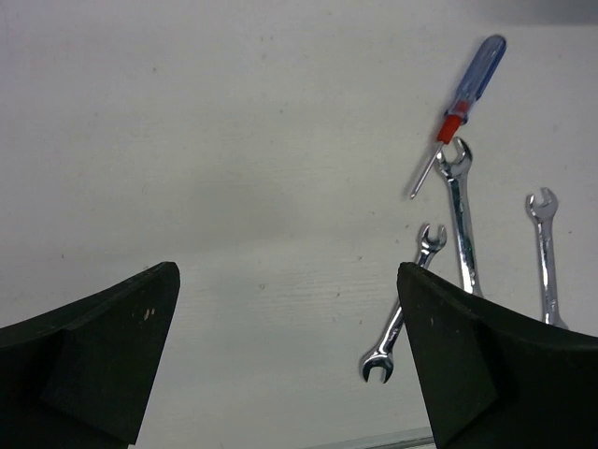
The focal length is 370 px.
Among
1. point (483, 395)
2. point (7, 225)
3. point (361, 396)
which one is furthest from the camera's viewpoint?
point (361, 396)

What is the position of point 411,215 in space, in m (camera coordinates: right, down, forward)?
(0.095, -0.012, 0.316)

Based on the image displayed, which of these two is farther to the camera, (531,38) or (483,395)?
(531,38)

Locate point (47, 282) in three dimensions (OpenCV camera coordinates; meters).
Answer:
(-0.194, 0.040, 0.275)

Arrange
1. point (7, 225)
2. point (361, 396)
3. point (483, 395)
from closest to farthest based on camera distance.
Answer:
point (483, 395)
point (7, 225)
point (361, 396)

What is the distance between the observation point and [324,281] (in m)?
0.308

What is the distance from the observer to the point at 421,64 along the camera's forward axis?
310 mm

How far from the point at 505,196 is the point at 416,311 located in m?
0.256

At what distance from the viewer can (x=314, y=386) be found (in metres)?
0.311

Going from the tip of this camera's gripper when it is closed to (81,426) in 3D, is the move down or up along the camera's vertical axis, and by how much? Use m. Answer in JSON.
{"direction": "down", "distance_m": 0.030}

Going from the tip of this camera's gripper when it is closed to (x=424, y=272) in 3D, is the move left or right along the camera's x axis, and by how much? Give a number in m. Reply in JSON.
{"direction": "right", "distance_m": 0.048}

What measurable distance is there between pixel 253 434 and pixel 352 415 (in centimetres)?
8.7

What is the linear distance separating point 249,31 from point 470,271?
0.910 feet

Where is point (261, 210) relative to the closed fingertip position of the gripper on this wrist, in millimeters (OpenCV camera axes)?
(-27, -31, 147)

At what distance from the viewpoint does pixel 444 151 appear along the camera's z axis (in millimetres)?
316

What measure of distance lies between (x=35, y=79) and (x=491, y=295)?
1.359 ft

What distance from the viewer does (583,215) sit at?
34.2 centimetres

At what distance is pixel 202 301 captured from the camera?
0.294 m

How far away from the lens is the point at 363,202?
1.014 feet

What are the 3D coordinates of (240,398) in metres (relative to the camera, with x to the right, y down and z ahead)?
(-0.051, 0.140, 0.302)

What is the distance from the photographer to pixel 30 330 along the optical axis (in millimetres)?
78

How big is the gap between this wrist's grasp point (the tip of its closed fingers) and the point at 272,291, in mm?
157

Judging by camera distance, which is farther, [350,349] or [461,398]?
[350,349]

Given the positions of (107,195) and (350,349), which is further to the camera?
(350,349)

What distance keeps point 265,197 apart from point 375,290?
4.82 inches

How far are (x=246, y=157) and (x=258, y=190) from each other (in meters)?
0.028

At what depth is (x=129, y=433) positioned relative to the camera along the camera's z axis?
0.108 metres
